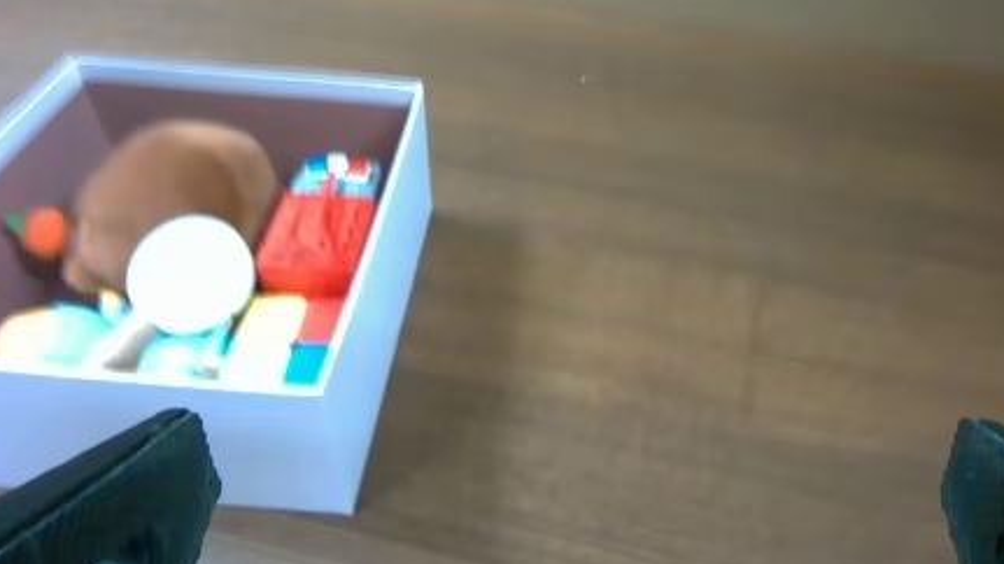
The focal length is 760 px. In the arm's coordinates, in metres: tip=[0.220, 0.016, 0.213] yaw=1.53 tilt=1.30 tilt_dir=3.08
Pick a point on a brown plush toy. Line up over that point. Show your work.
Brown plush toy: pixel (189, 168)
Where the gripper would land: below the image
Gap right in the image: about -0.168 m
Gap up in the image: about 0.212 m
Image right, in the arm's axes = (cos(yaw), sin(yaw)) = (cos(1.53), sin(1.53)) = (0.041, 0.999)
Image up, in the arm's axes = (-sin(yaw), cos(yaw)) = (-0.999, 0.041)
Move = gap right * image right + gap up * image up = -0.168 * (0.041, 0.999) + 0.212 * (-0.999, 0.041) = (-0.219, -0.159) m
Target = tip + move = (0.220, 0.016) + (-0.219, -0.159) = (0.001, -0.143) m
Length of the move = sqrt((-0.219)^2 + (-0.159)^2) = 0.271 m
Lined up to begin with (within 0.02 m)? 0.271 >= 0.02, so no
